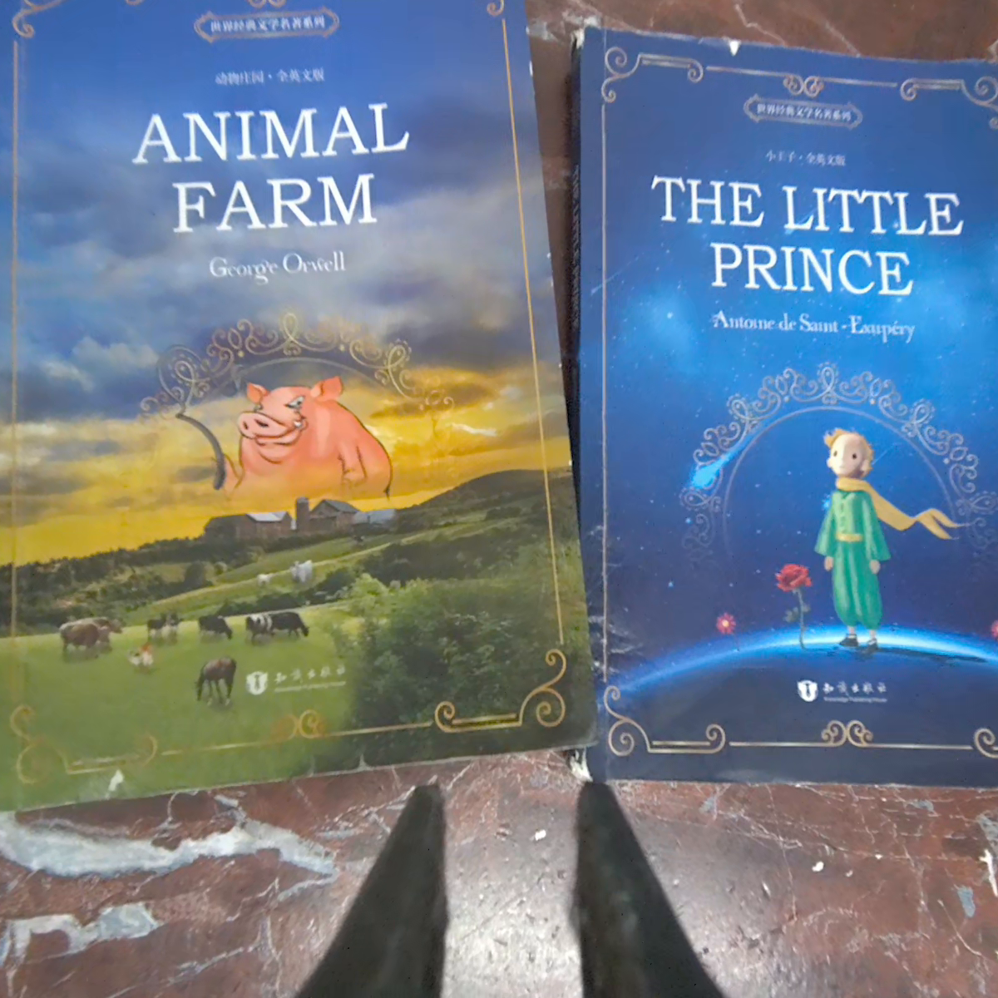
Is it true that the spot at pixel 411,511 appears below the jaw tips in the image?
No.

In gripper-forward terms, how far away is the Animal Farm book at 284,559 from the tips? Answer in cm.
Approximately 5.9 cm.

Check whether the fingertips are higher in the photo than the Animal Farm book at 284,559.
No.

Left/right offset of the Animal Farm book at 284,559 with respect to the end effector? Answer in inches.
That's 2.3 in to the left.

